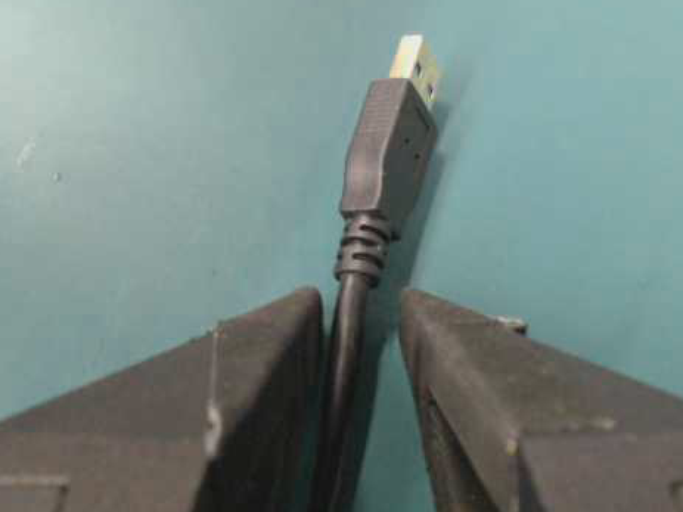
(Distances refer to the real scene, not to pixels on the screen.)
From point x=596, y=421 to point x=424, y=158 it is 0.078 m.
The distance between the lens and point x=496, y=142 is 0.176 m.
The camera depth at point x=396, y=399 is 0.150 m.
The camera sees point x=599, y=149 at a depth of 0.177 m.
